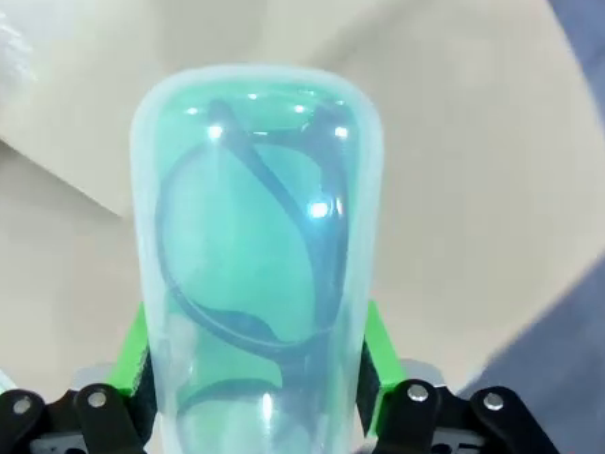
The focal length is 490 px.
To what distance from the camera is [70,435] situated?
9.0 cm

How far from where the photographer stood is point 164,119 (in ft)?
0.34

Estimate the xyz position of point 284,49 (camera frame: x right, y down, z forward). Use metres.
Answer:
(-0.012, -0.115, 0.307)

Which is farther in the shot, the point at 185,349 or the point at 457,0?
the point at 457,0

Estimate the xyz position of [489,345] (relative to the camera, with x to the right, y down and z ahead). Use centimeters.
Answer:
(19.1, 12.3, 47.1)

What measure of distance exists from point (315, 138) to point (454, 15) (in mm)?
316

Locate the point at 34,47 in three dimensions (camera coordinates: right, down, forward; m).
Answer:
(-0.189, -0.125, 0.296)

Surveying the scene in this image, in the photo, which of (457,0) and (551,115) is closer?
(457,0)

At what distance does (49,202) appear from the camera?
0.35 metres

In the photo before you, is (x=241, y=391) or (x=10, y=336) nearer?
(x=241, y=391)

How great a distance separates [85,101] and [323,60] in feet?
0.58

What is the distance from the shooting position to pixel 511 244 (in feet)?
1.43

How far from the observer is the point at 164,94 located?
0.10 meters

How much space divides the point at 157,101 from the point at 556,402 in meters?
2.10

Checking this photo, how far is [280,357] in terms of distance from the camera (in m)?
0.12

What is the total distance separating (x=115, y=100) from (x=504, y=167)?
321mm

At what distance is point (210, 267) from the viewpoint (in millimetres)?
111

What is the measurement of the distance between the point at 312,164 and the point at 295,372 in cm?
5.2

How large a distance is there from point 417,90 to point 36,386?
428 mm

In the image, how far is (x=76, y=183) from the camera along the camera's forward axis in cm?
29.6

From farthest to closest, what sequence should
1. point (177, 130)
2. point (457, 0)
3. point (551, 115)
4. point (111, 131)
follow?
point (551, 115) > point (457, 0) > point (111, 131) > point (177, 130)

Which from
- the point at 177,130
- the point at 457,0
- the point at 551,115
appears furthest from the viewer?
the point at 551,115

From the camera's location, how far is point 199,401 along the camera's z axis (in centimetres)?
12.0
